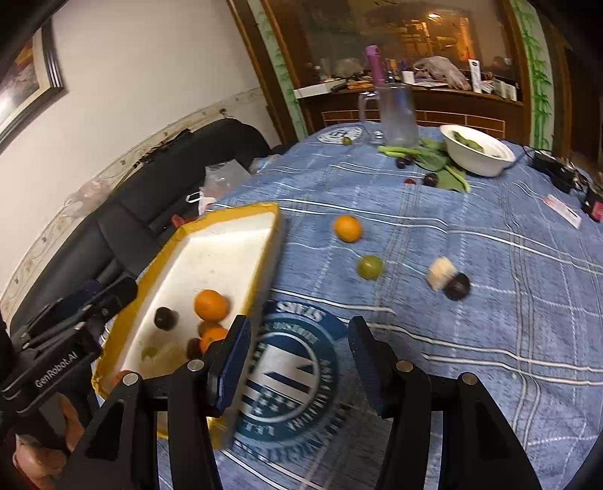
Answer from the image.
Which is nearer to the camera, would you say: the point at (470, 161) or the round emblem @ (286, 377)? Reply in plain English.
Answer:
The round emblem @ (286, 377) is closer.
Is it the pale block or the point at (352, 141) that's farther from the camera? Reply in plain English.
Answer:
I'd go with the point at (352, 141).
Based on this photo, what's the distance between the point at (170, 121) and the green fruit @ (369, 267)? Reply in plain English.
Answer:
It comes to 138.5 centimetres.
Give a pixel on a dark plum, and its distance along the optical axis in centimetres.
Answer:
(457, 287), 17.0 centimetres
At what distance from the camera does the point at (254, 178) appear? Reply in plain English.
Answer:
47.2 centimetres.
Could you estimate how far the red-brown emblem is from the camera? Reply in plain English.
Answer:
The camera can't see the red-brown emblem from here.
